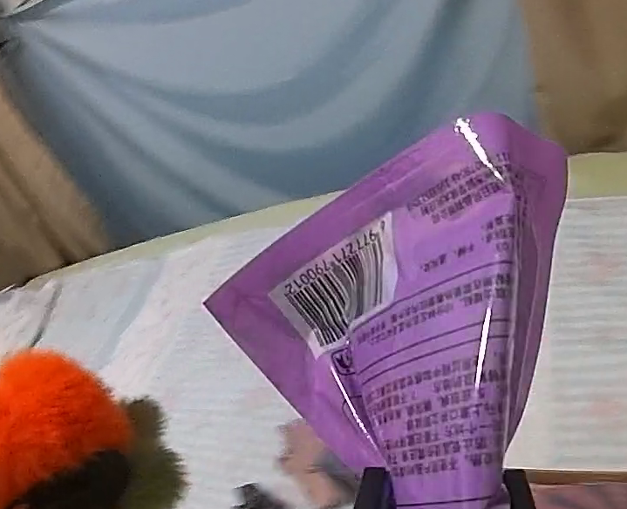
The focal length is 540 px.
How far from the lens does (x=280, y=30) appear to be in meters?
1.017

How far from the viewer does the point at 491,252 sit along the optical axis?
93mm

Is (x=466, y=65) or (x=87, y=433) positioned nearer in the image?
(x=87, y=433)

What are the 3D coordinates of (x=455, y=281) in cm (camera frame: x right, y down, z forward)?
(2.6, 0.5, 9.8)

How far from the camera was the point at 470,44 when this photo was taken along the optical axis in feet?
3.078

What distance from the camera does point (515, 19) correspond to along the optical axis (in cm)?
87.5

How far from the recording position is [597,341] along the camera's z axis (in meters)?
0.499

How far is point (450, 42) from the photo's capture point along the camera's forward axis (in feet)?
3.118

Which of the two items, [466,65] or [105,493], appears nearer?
[105,493]

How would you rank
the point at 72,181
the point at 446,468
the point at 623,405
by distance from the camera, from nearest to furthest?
the point at 446,468 → the point at 623,405 → the point at 72,181

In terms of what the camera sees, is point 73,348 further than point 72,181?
No

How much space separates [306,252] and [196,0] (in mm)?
1060

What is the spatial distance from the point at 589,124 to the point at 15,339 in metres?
1.254

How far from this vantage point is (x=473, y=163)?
0.329 ft

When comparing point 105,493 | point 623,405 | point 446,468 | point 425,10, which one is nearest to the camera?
point 446,468

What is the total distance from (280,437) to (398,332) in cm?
54.2

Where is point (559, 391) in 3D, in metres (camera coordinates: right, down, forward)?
(0.242, 0.133, 0.478)

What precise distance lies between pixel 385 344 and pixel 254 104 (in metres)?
1.100

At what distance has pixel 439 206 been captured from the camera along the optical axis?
0.104 m

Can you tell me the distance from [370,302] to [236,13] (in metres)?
1.047

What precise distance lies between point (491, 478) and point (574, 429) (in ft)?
1.414

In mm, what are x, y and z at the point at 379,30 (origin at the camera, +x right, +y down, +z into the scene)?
(106, -435, 971)

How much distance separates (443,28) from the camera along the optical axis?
36.85 inches
